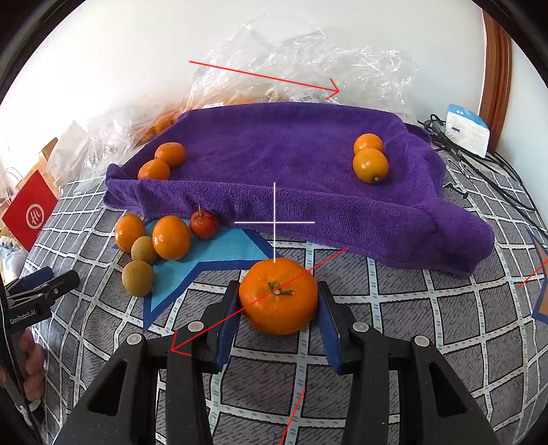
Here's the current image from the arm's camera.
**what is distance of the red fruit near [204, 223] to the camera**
0.153 m

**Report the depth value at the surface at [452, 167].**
0.191 m

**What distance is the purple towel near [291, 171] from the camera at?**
0.199 m

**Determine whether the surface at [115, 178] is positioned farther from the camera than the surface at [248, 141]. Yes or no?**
No

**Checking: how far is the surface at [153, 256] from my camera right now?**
0.145 m

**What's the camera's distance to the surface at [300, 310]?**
0.092 m

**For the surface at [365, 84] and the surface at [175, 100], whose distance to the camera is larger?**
The surface at [175, 100]

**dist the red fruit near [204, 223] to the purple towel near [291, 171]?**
0.098 m

